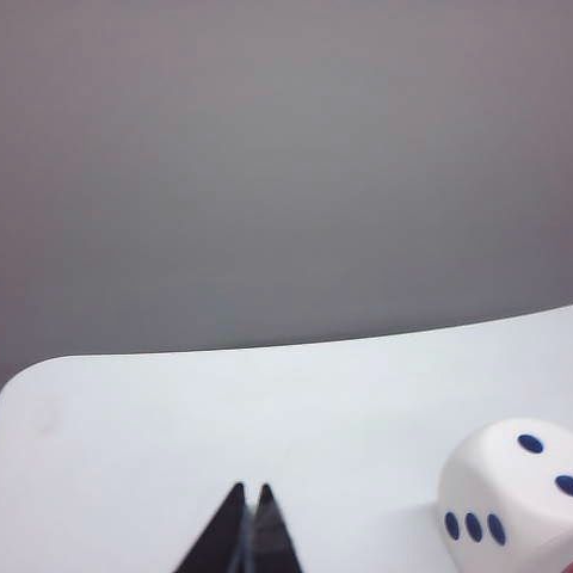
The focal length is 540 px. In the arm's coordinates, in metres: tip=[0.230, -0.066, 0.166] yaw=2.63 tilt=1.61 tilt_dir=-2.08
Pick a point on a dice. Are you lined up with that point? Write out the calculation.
Dice: pixel (531, 499)
Spot straight below the gripper: below the picture
Error right in the picture ≈ 0.136 m
Error up in the picture ≈ 0.140 m
Picture right, in the arm's axes = (cos(yaw), sin(yaw)) = (cos(2.63), sin(2.63)) = (-0.872, 0.490)
Picture up, in the arm's axes = (-sin(yaw), cos(yaw)) = (-0.490, -0.872)
Move = error right * picture right + error up * picture up = 0.136 * (-0.872, 0.490) + 0.140 * (-0.490, -0.872) = (-0.187, -0.055) m
Goal = tip + move = (0.230, -0.066) + (-0.187, -0.055) = (0.043, -0.121) m
Length of the move = sqrt((-0.187)^2 + (-0.055)^2) = 0.195 m
Lined up (within 0.02 m)? 0.195 >= 0.02, so no
